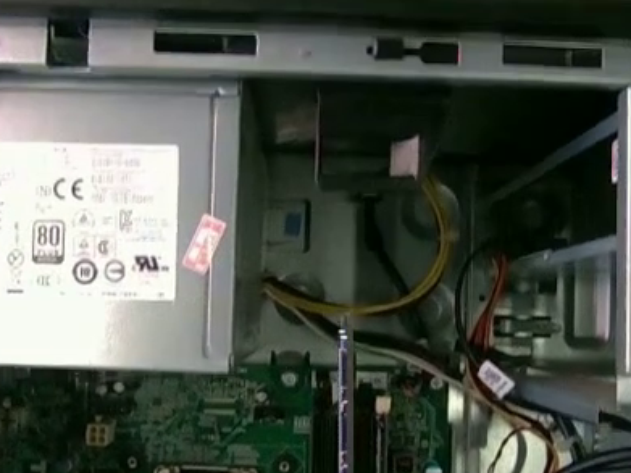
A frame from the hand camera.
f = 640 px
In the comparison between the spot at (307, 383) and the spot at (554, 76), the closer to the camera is the spot at (554, 76).
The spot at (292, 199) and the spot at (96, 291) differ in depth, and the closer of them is the spot at (96, 291).
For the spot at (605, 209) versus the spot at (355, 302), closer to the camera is the spot at (605, 209).
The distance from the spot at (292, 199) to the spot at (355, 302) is 2.4 inches.
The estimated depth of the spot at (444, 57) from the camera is 6.9 inches.
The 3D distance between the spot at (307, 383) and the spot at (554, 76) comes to 7.4 inches.
